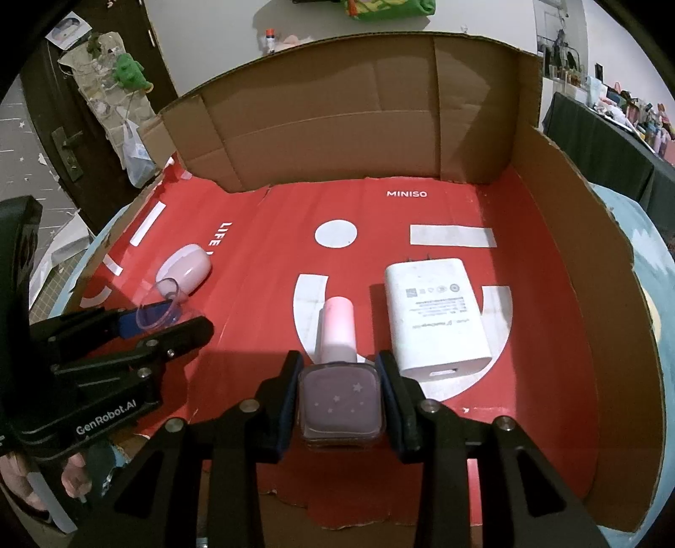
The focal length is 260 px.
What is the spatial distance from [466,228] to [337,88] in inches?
6.06

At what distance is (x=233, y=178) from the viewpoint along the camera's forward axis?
0.843 feet

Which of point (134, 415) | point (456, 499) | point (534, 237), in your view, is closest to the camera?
point (456, 499)

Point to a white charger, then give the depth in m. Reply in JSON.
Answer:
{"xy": [439, 314], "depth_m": 0.113}

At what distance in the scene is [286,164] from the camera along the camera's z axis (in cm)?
23.5

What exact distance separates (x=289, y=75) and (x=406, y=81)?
0.096 metres

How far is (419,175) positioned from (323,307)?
0.162 m

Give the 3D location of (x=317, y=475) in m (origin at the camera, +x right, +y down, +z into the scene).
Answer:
(-0.010, 0.087, 0.100)

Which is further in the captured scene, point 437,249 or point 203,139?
point 203,139

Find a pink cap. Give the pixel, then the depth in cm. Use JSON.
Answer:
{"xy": [338, 329], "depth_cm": 12.4}

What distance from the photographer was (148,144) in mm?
189

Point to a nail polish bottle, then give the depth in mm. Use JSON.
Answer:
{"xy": [342, 405], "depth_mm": 91}

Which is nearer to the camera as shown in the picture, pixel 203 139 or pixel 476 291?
pixel 476 291

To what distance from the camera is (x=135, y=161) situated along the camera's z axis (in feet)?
2.386

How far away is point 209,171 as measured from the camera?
0.251 m

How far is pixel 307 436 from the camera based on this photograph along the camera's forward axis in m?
0.084

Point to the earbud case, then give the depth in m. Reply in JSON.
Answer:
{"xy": [186, 270], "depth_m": 0.174}

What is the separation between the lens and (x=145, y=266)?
20.1 centimetres

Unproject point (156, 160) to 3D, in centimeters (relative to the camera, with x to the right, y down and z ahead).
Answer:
(-20.2, -14.7, 20.6)

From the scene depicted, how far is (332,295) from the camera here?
161 mm
